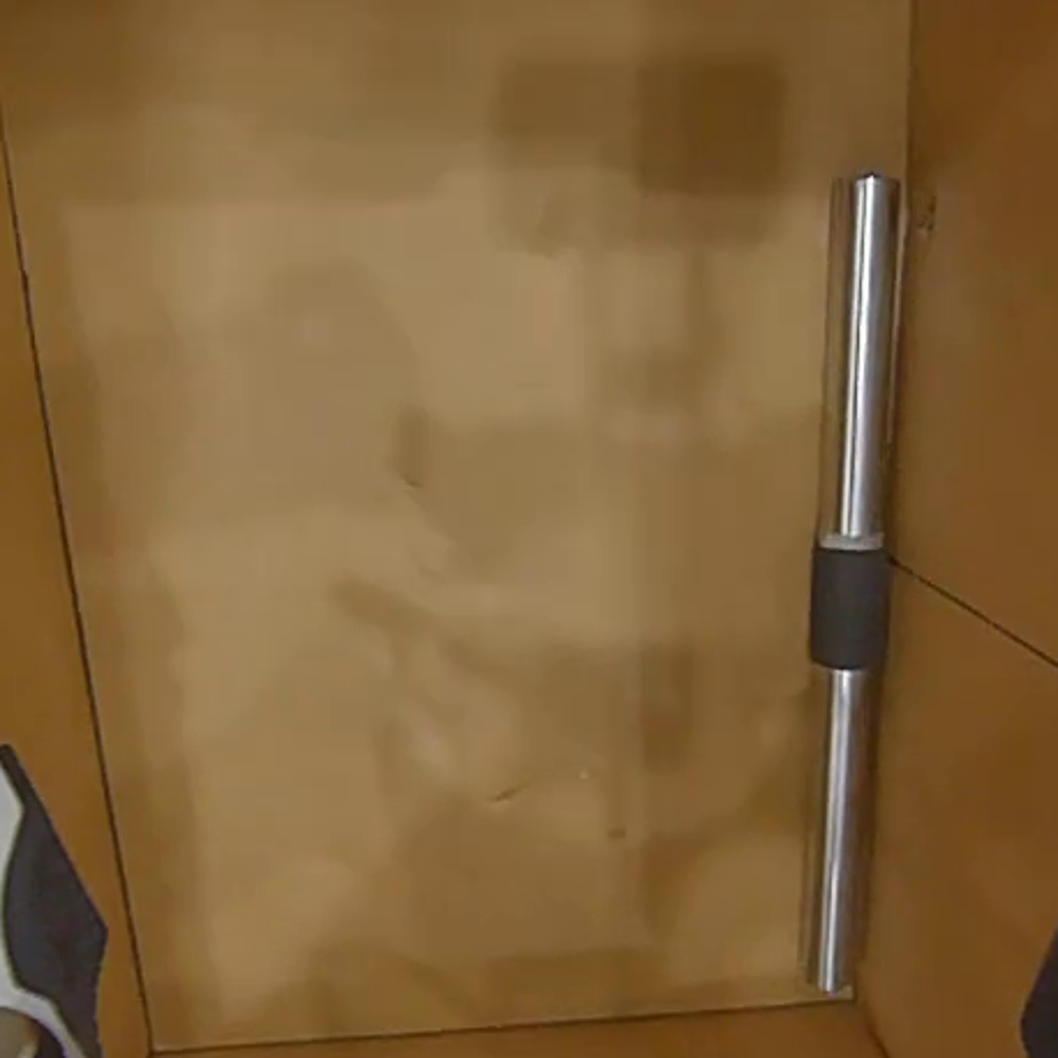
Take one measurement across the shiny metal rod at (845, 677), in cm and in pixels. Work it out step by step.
Actual size ≈ 23.6 cm
Opposite edges: (834, 994), (864, 177)
Apparent size = √((864 − 834)² + (994 − 177)²) = 818 px
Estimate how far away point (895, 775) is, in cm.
30.9
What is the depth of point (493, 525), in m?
0.30
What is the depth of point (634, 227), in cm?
27.7
